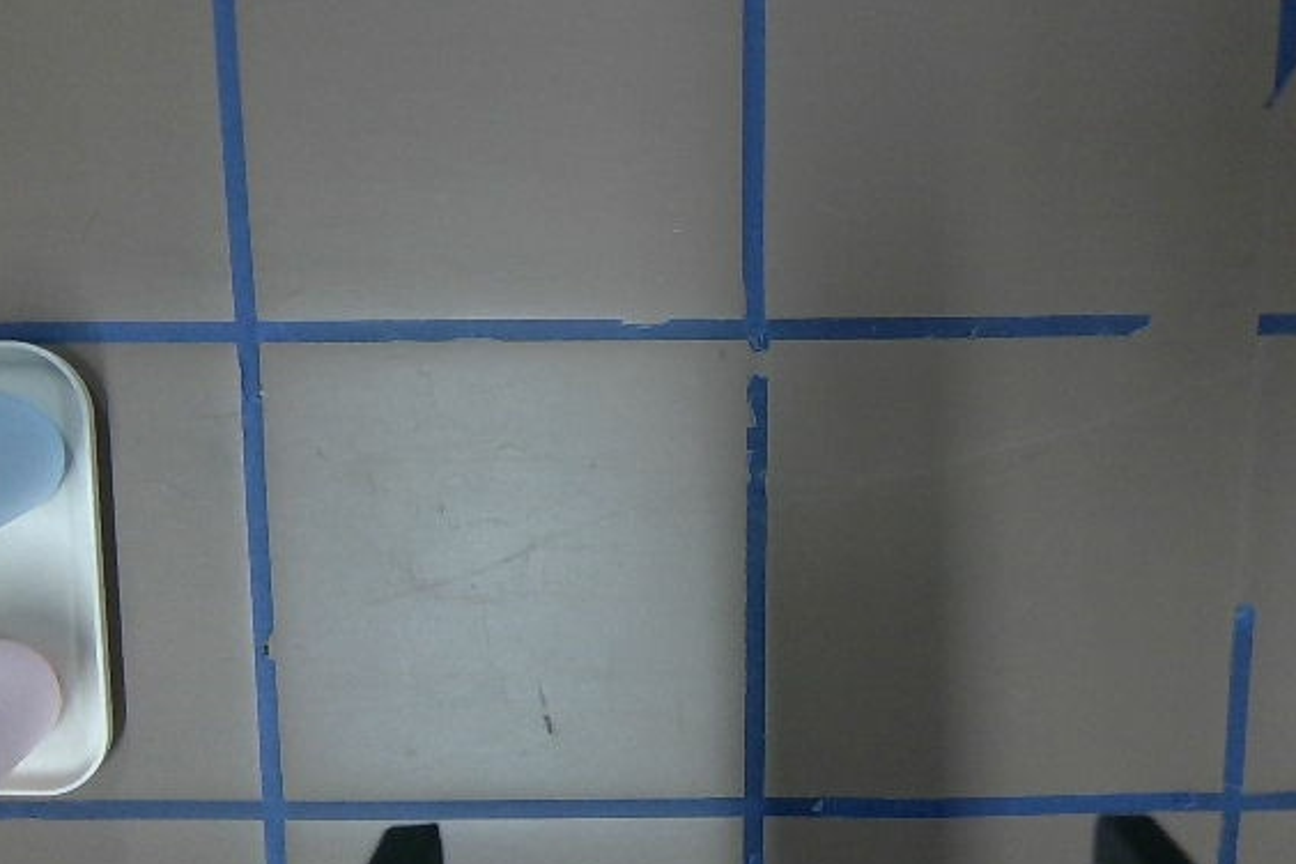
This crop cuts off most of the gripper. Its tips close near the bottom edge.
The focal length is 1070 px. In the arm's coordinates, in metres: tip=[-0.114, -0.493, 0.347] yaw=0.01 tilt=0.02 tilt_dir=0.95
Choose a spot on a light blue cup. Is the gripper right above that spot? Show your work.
Light blue cup: at (1, 453)
Spot straight below the gripper: (702, 506)
Offset right in the image ≈ -0.295 m
Offset up in the image ≈ 0.037 m
Image right, in the arm's axes = (cos(yaw), sin(yaw)) = (cos(0.01), sin(0.01)) = (1.000, 0.010)
Image up, in the arm's axes = (-sin(yaw), cos(yaw)) = (-0.010, 1.000)
Move = offset right · image right + offset up · image up = -0.295 · (1.000, 0.010) + 0.037 · (-0.010, 1.000) = (-0.295, 0.034) m
Goal = tip + move = (-0.114, -0.493) + (-0.295, 0.034) = (-0.409, -0.459) m
Distance to move = √((-0.295)² + 0.034²) = 0.297 m
Lined up (within 0.02 m)? 0.297 ≥ 0.02, so no
